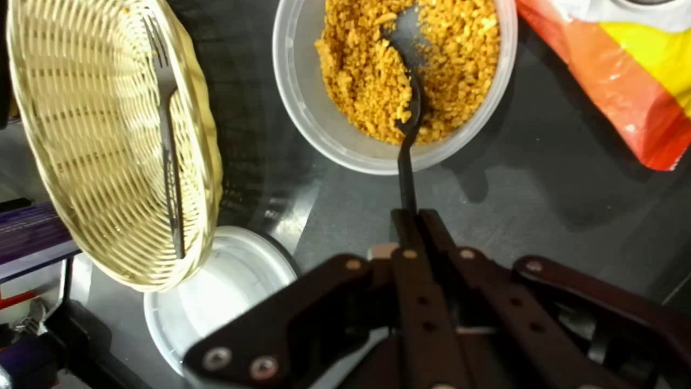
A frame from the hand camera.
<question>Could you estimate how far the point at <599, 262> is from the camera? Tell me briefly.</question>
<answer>It's 20.9 centimetres away.</answer>
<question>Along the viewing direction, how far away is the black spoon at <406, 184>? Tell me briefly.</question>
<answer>Somewhere near 17.8 centimetres.</answer>
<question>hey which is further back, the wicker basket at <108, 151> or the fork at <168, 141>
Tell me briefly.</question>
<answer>The farther one is the wicker basket.</answer>
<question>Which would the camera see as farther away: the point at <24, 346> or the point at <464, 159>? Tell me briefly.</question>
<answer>Probably the point at <24, 346>.</answer>
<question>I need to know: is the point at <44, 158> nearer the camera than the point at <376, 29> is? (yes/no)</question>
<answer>no</answer>
